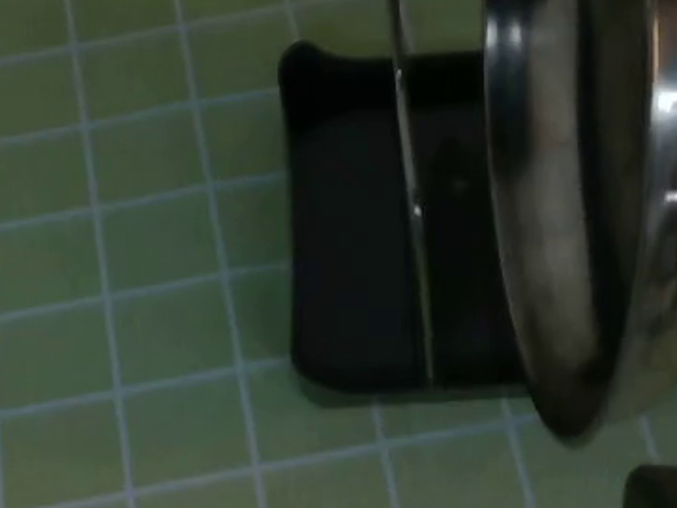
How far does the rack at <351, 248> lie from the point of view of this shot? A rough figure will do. 48 centimeters
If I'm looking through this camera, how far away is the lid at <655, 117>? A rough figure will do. 25 centimeters
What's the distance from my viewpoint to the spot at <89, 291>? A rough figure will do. 48 centimeters
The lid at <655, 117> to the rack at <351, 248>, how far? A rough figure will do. 24 centimeters
